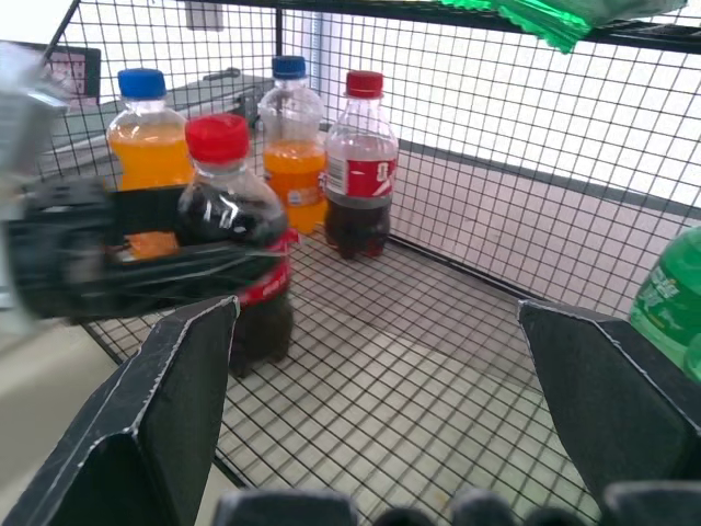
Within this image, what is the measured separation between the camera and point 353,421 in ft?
0.83

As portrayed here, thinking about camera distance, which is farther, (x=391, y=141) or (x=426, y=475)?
(x=391, y=141)

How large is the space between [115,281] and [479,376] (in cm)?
22.9

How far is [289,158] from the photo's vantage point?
386mm

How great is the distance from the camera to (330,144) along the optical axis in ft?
1.15

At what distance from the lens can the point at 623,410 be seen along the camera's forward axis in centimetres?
6.8

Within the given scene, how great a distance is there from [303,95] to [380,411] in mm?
271

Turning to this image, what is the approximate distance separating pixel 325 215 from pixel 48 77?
26.0 cm

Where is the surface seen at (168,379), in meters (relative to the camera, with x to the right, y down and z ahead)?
(-0.026, 0.017, 0.064)

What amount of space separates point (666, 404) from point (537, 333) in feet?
0.12

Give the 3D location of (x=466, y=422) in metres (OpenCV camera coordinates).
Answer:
(0.073, 0.096, 0.259)

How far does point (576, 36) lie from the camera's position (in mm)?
120

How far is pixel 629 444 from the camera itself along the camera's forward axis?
0.07m

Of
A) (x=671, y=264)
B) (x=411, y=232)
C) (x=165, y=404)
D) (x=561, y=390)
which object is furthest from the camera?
(x=411, y=232)

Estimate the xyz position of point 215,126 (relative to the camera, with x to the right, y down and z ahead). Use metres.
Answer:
(-0.060, -0.063, 0.197)

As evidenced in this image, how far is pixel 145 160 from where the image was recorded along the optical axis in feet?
0.97

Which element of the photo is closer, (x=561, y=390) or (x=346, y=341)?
(x=561, y=390)

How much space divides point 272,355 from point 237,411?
0.04 meters

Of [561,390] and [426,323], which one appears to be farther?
[426,323]

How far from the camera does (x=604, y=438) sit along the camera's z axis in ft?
0.24

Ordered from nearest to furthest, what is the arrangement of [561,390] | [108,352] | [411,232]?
[561,390] < [108,352] < [411,232]

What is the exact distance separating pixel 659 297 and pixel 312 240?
0.28 metres

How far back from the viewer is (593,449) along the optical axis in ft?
0.25
